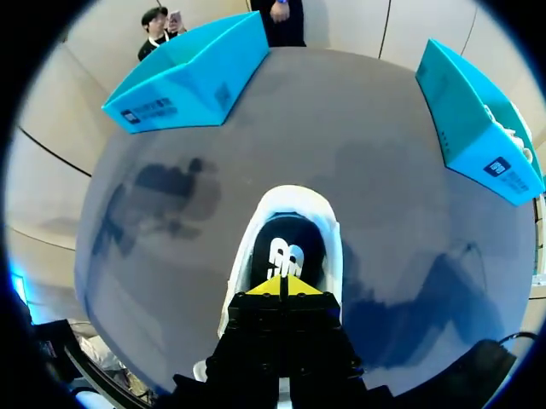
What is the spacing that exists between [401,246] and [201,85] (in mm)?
363

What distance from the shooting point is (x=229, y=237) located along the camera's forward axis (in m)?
0.231

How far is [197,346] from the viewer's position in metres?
0.192

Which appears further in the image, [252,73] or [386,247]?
[252,73]

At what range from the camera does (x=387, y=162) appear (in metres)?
0.231

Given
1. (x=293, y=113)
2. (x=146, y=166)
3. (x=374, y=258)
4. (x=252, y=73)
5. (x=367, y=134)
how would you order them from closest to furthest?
(x=374, y=258)
(x=367, y=134)
(x=293, y=113)
(x=146, y=166)
(x=252, y=73)

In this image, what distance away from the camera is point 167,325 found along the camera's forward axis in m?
0.205

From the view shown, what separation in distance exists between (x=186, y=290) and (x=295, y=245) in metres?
0.201

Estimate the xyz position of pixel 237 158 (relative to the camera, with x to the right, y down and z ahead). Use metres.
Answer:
(-0.073, -0.078, 0.261)

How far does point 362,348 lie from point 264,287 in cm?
19.5

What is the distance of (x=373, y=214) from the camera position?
0.216m

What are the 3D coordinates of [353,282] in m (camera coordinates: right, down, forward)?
(0.084, 0.090, 0.197)

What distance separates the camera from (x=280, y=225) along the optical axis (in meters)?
0.127

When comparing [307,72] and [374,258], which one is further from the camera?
[307,72]

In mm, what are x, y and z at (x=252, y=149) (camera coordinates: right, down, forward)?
(-51, -92, 263)

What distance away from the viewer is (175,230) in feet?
0.802

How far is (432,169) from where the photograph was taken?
0.218 meters

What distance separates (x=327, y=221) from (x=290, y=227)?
0.026 meters

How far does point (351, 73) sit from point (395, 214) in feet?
1.040

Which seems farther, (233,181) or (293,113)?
(293,113)

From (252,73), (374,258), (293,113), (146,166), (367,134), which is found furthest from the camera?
(252,73)

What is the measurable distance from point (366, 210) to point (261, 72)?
1.216ft

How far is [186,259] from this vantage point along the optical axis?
9.07 inches
